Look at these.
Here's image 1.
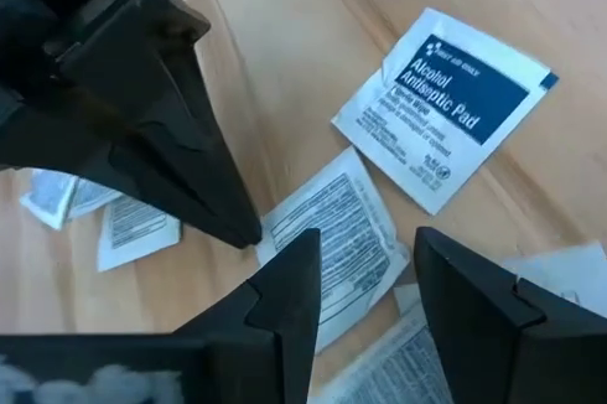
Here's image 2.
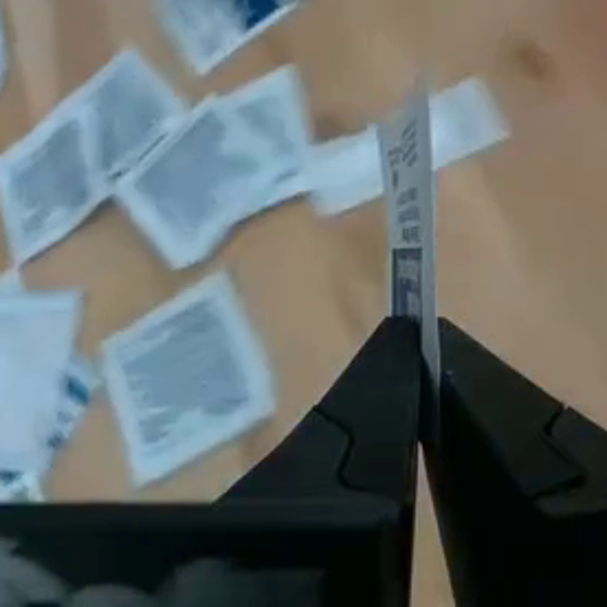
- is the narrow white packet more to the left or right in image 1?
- right
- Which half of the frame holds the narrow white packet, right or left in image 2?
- left
